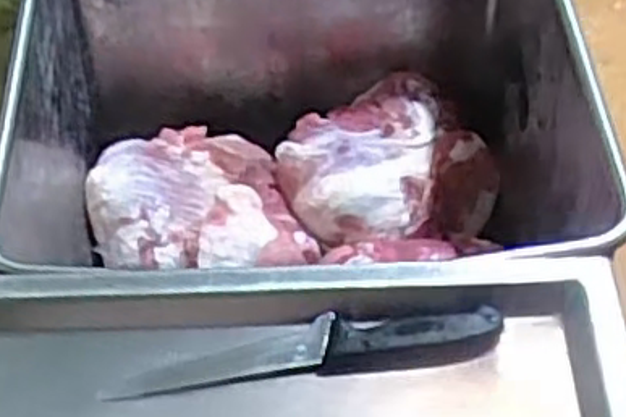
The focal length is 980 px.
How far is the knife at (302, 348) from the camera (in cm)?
74.9
